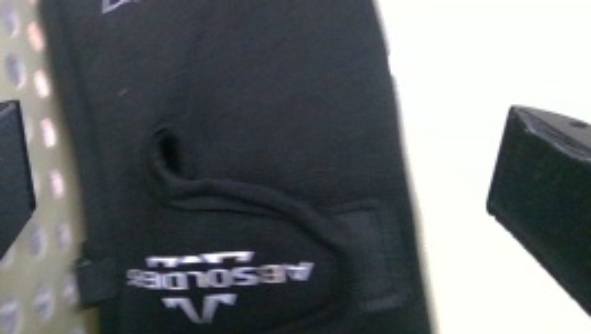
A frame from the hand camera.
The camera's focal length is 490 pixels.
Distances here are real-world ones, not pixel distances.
Any idea how far the spot at (181,317) is from the spot at (547,154)? -> 8.8 cm
Any idea how far the spot at (188,230) is from the spot at (422,43)? -> 9.6 cm
Any idea how far the spot at (464,110) is from the spot at (389,154)? -> 5.0 cm
How much farther away does the spot at (422,43) sit than the spot at (188,230)? -> 3.8 cm
Can you tell me whether the spot at (181,317) or the spot at (547,154) is closer to the camera? -> the spot at (547,154)
